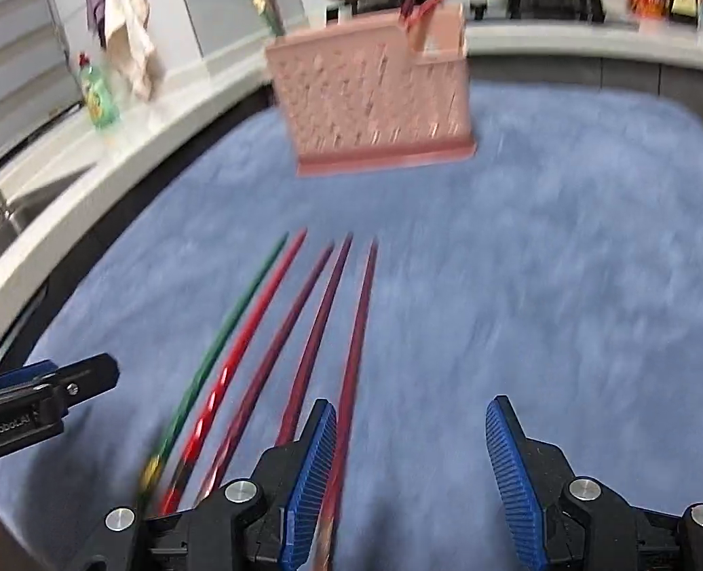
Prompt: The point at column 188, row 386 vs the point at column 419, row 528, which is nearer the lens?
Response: the point at column 419, row 528

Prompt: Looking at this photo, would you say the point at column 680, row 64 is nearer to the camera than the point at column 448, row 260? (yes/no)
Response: no

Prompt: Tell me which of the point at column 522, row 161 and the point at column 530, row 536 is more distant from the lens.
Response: the point at column 522, row 161

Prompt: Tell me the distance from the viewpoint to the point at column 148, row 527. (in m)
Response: roughly 0.071 meters

